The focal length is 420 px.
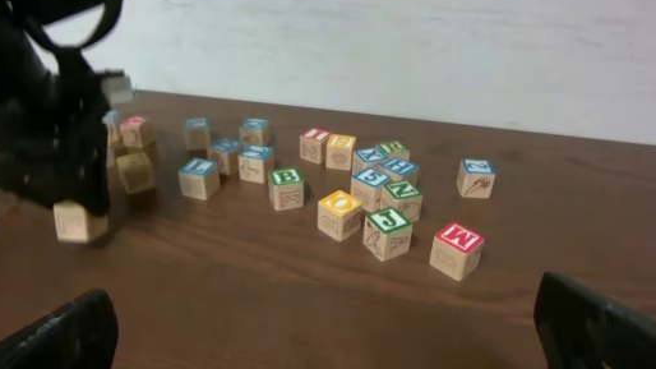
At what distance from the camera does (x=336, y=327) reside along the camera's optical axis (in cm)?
30.2

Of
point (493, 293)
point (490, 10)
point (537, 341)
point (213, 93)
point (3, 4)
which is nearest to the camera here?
point (3, 4)

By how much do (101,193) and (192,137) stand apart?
6.95 inches

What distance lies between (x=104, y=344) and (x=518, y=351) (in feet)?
0.92

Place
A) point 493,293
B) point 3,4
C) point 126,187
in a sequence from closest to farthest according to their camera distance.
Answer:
point 3,4 < point 493,293 < point 126,187

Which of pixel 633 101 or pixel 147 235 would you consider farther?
pixel 633 101

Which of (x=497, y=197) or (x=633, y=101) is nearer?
(x=497, y=197)

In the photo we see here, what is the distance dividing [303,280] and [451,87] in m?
0.38

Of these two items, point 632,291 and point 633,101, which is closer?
point 632,291

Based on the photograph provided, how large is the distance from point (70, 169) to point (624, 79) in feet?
2.04

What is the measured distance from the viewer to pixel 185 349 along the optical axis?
28.2cm

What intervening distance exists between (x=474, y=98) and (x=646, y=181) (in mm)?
222

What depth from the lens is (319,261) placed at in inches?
14.11

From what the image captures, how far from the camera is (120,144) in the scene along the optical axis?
525 mm

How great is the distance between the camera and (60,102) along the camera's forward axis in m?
0.29

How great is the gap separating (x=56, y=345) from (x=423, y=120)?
58.1 cm

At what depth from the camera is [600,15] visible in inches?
19.54

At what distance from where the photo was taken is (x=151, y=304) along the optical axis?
31.3 centimetres

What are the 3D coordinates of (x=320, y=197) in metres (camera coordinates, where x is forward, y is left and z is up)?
(0.439, 0.008, -0.013)

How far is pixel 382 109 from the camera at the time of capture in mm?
621

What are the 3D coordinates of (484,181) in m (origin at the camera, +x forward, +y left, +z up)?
(0.433, -0.162, 0.003)

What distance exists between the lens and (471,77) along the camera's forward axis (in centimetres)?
56.7

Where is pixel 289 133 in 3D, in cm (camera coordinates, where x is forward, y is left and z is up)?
(56.6, 5.3, 7.0)
